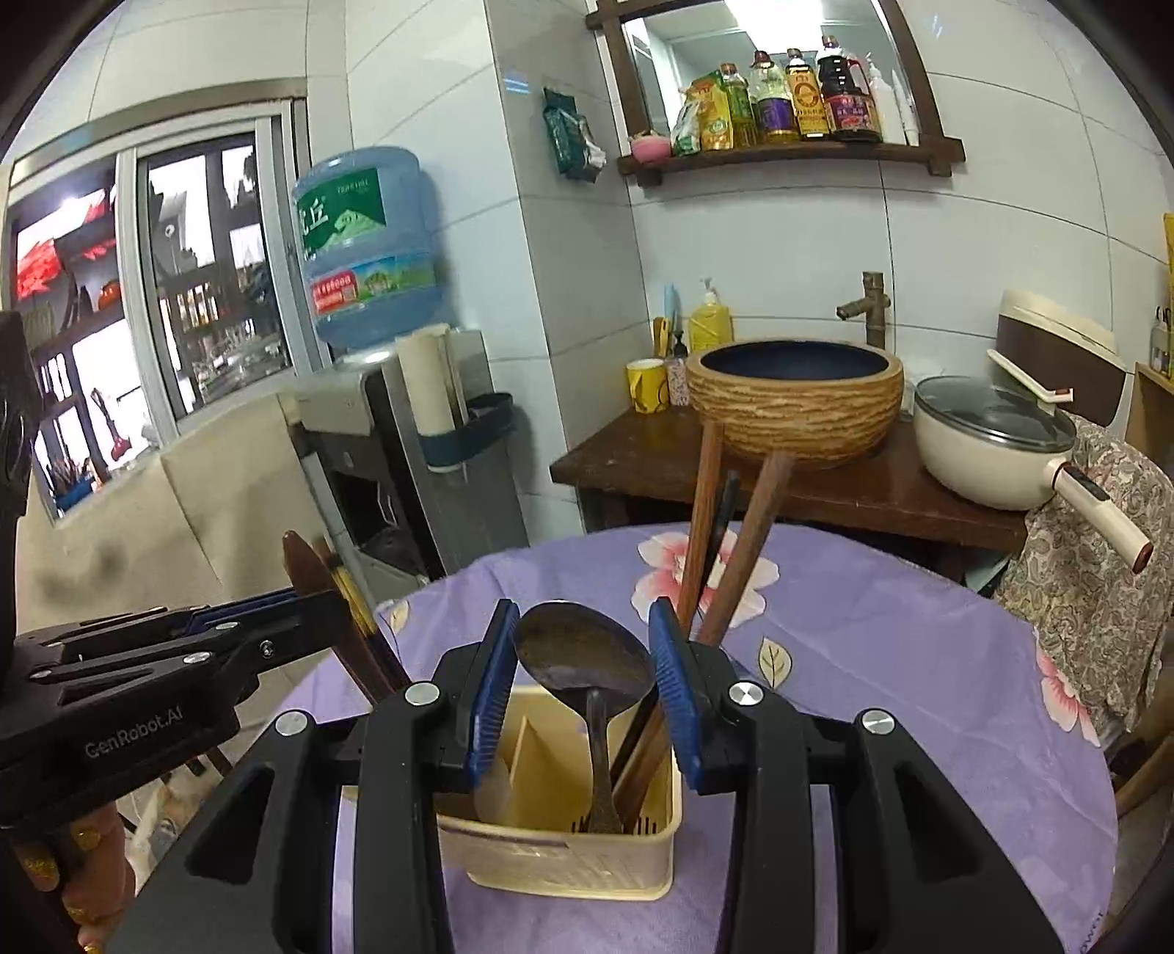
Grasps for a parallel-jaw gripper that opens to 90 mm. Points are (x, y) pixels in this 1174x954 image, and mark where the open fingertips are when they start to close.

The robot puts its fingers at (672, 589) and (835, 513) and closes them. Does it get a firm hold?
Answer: Yes

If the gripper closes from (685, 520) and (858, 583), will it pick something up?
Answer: No

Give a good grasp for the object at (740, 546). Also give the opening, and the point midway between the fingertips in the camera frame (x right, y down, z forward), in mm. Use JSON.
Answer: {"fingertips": [[716, 567], [806, 531]], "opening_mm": 35, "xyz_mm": [56, 17, 134]}

